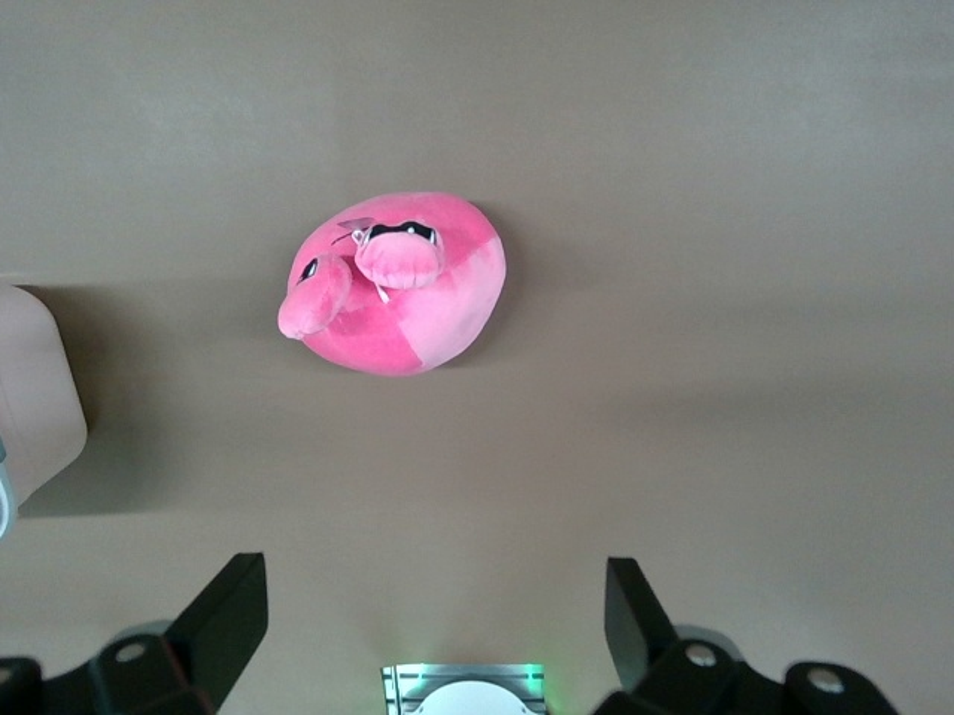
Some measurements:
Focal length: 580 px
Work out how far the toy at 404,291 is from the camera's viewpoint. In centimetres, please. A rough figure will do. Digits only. 40
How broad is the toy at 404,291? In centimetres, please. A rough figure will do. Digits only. 16
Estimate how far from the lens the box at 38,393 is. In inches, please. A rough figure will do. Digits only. 21
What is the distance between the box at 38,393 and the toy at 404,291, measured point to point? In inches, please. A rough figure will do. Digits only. 15
